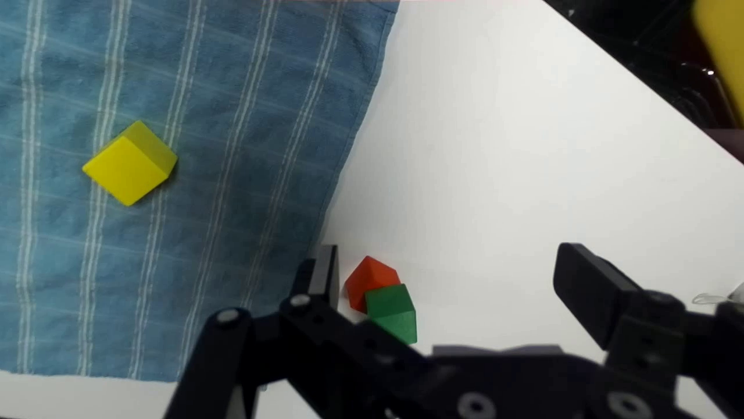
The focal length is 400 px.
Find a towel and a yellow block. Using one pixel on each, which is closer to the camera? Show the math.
Towel: pixel (243, 145), depth ≈ 40.5 cm
Yellow block: pixel (129, 166), depth ≈ 35.1 cm
Comparison: 35.1 < 40.5
Answer: yellow block
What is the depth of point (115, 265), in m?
0.442
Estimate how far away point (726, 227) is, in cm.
60.2
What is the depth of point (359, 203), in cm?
47.2
